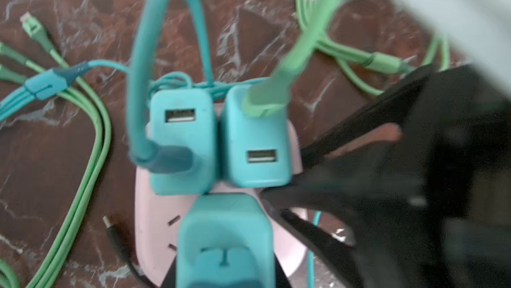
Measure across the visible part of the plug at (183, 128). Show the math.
Physical size: about 3.9 cm
Endpoints: (183, 89), (184, 194)
Apparent size = sqrt((184 - 183)^2 + (194 - 89)^2) = 105 px
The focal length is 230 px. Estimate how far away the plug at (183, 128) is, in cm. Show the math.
Depth = focal length * physical size / apparent size = 230 * 3.9 / 105 = 8.5 cm
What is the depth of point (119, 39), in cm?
18.2
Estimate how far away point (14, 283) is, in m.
0.14
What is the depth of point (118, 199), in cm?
16.0
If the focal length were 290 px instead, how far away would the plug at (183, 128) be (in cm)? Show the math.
Depth = focal length * physical size / apparent size = 290 * 3.9 / 105 = 10.8 cm
